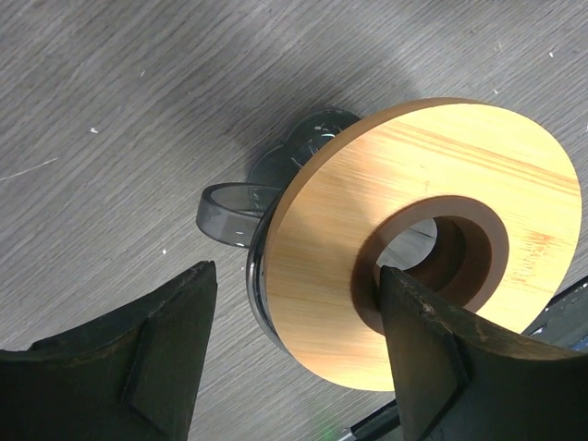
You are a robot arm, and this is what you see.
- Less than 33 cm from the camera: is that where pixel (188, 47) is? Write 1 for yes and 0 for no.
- 1
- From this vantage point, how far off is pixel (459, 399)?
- It's about 7.3 cm away.
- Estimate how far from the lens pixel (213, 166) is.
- About 21.0 cm from the camera.
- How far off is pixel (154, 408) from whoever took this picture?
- 9.0 cm from the camera.
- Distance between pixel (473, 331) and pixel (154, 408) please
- It comes to 7.2 cm.
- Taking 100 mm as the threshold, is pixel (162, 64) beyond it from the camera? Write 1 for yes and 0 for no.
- 1
